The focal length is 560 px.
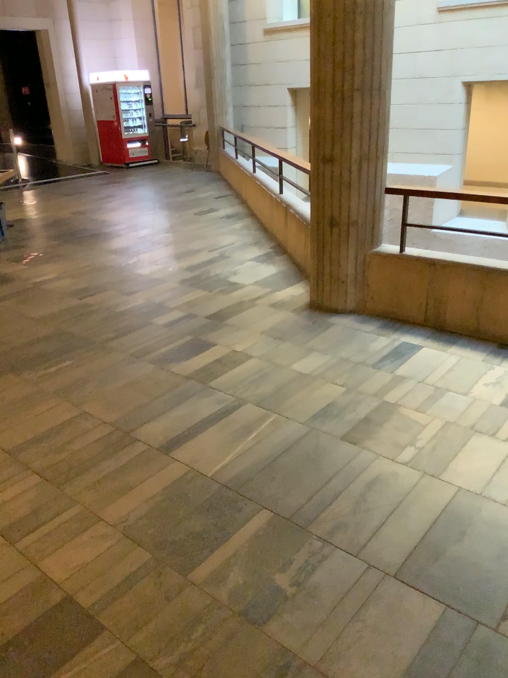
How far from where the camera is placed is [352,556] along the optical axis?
2055mm

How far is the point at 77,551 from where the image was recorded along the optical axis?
2.13 metres

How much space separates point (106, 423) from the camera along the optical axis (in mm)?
2963

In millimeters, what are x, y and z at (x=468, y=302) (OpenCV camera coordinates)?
(1427, -196, 3721)

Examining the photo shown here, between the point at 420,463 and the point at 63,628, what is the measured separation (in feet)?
5.21

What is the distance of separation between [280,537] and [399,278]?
2.39 m

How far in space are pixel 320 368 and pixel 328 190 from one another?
4.15 feet

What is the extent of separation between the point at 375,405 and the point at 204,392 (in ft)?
3.18

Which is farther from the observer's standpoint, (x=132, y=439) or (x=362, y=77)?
(x=362, y=77)

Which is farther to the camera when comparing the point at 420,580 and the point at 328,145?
the point at 328,145

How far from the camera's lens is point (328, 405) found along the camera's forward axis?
9.98 feet

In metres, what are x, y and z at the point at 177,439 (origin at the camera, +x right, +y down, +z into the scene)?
(-0.38, 0.54, 2.80)

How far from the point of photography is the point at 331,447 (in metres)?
2.69

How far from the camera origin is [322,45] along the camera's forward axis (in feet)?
11.7

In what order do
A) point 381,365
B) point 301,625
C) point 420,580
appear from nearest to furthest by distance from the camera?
point 301,625 → point 420,580 → point 381,365

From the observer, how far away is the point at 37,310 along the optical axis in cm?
456

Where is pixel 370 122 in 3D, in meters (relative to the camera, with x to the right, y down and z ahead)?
(0.80, -1.43, 3.84)

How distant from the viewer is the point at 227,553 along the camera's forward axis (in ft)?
6.87

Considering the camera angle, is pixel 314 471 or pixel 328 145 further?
pixel 328 145

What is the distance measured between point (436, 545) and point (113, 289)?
361 centimetres

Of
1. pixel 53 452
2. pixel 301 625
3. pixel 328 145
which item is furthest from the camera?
pixel 328 145

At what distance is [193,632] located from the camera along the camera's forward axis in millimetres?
1788

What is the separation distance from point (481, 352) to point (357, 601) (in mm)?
2140
